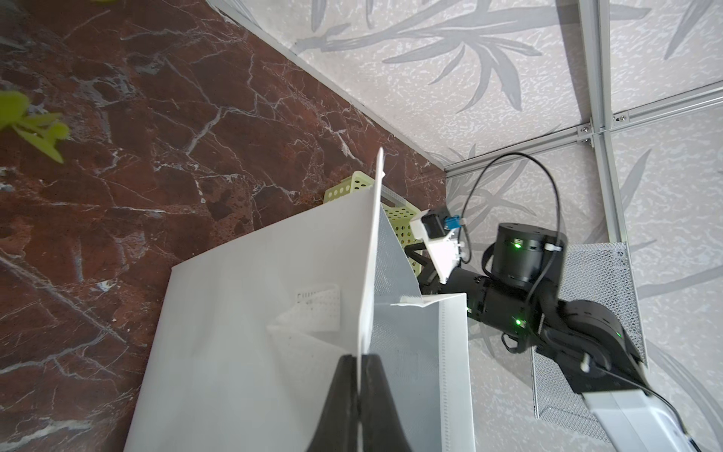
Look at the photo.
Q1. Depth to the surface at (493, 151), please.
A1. Approximately 77.9 cm.

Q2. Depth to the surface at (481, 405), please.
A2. Approximately 70.3 cm.

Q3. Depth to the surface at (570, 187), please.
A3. Approximately 65.3 cm.

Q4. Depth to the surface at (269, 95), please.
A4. Approximately 40.1 cm.

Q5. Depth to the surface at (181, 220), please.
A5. Approximately 29.7 cm.

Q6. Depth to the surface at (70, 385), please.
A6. Approximately 22.4 cm.

